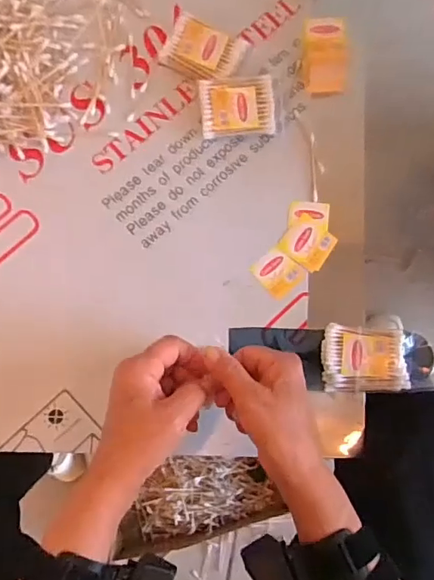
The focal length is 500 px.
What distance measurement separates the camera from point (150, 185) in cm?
53.0

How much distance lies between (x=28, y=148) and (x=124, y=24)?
166 millimetres

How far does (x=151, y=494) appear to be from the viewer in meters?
0.85

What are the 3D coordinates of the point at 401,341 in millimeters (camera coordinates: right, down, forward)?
(176, 50, 450)

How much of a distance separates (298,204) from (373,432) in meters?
0.24

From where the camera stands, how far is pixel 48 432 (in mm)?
473

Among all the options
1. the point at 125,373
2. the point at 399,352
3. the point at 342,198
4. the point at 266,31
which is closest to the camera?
the point at 125,373

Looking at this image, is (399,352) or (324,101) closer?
(399,352)

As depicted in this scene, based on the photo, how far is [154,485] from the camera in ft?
2.79

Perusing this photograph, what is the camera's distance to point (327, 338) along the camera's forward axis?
46.7cm

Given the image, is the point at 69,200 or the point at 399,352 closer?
the point at 399,352

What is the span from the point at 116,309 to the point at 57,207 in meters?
0.12

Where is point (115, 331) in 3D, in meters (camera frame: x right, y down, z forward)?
(-0.098, 0.045, 0.506)

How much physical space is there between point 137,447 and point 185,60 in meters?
0.39

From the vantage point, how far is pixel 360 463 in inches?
19.01

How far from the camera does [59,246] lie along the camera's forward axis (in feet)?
1.72

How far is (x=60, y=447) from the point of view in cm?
47.0

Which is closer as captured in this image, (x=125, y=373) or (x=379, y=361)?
(x=125, y=373)

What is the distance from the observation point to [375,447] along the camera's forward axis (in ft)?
1.56

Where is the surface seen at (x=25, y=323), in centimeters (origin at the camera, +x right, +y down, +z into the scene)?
(-18.8, 3.8, 52.0)

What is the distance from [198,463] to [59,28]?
64.3cm

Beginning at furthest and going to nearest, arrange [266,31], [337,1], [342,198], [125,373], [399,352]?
1. [337,1]
2. [266,31]
3. [342,198]
4. [399,352]
5. [125,373]

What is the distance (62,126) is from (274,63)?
22.8cm
